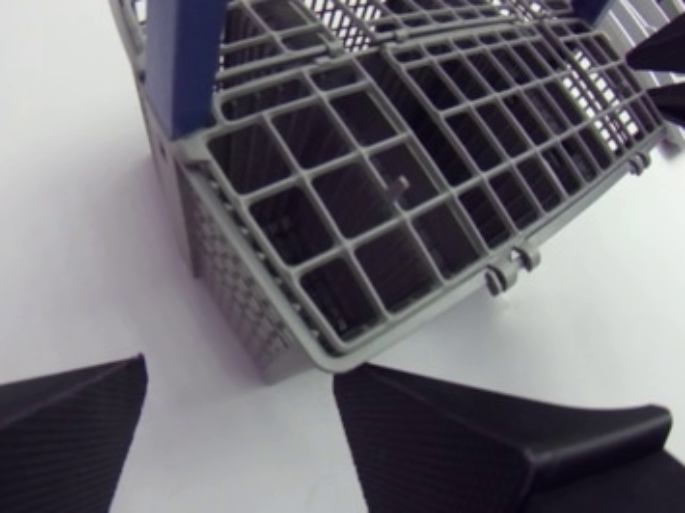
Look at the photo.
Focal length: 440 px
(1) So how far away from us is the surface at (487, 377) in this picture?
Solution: 230 mm
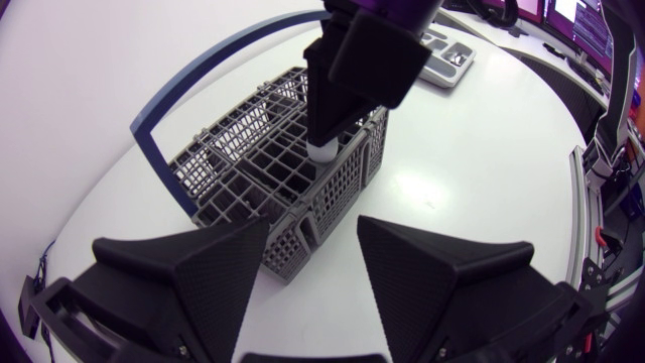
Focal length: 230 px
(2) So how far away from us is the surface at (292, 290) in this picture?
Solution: 228 mm
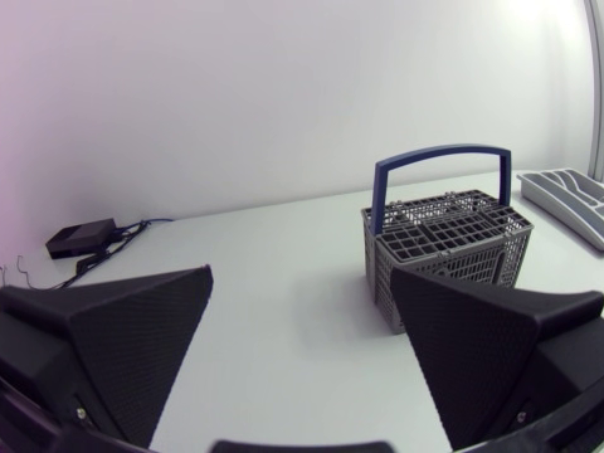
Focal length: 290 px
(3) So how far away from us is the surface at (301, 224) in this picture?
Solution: 664 mm
